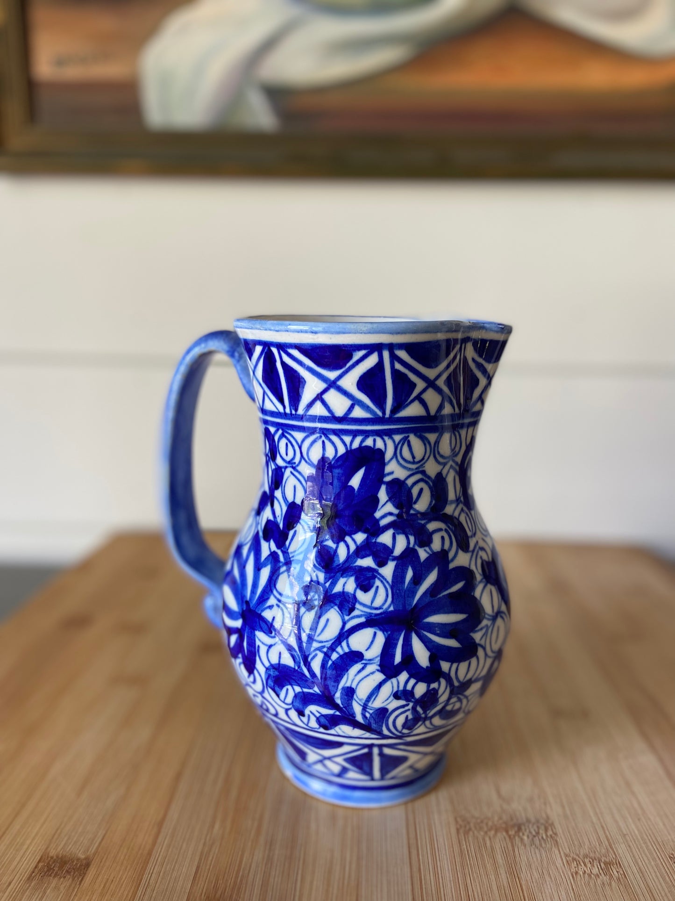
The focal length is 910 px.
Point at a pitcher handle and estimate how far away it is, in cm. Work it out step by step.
Location: (181, 464)
Endpoints: (197, 340), (213, 623)
Apparent size = √((213 - 197)² + (623 - 340)²) = 283 px
Physical size ≈ 12.2 cm
Depth = focal length · physical size / apparent size = 910 · 12.2 / 283 = 39.2 cm
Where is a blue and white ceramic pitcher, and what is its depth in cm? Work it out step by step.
Location: (353, 543)
Endpoints: (335, 316), (374, 803)
Apparent size = √((374 - 335)² + (803 - 316)²) = 489 px
Physical size ≈ 17.9 cm
Depth = focal length · physical size / apparent size = 910 · 17.9 / 489 = 33.3 cm
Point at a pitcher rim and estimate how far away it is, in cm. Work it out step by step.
Location: (369, 324)
Endpoints: (234, 321), (509, 327)
Apparent size = √((509 - 234)² + (327 - 321)²) = 275 px
Physical size ≈ 9.5 cm
Depth = focal length · physical size / apparent size = 910 · 9.5 / 275 = 31.4 cm
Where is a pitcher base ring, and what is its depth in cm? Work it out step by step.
Location: (357, 793)
Endpoints: (282, 771), (431, 788)
Apparent size = √((431 - 282)² + (788 - 771)²) = 150 px
Physical size ≈ 6.0 cm
Depth = focal length · physical size / apparent size = 910 · 6.0 / 150 = 36.4 cm
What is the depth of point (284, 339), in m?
0.32
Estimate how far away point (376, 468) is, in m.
0.33
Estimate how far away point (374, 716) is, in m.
0.33
